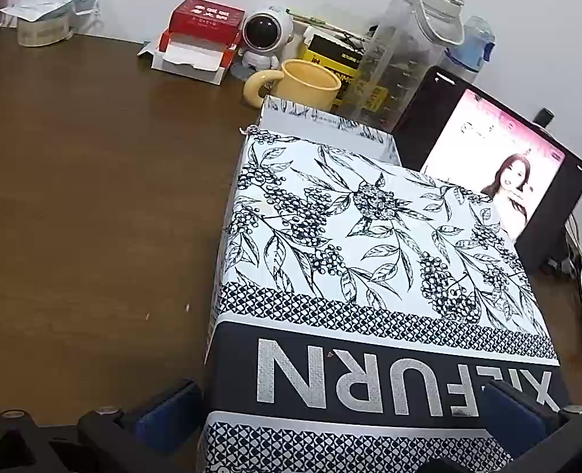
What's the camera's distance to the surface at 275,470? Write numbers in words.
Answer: eleven centimetres
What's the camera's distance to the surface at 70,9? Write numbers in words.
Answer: fifty-eight centimetres
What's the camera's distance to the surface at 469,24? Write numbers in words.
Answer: sixty-two centimetres
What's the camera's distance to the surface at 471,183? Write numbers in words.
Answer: fifty-six centimetres
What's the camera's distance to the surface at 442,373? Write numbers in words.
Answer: fourteen centimetres
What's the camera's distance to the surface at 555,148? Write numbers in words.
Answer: fifty-two centimetres
